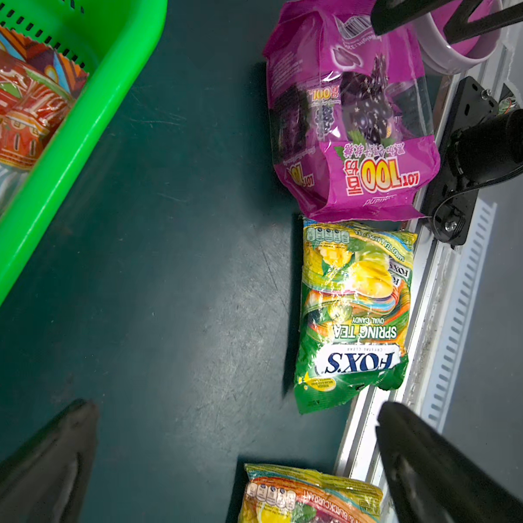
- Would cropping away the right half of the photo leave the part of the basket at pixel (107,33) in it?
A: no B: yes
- B
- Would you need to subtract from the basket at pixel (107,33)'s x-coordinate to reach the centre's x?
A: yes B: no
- B
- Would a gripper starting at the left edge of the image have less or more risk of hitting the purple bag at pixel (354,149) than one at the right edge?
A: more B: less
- B
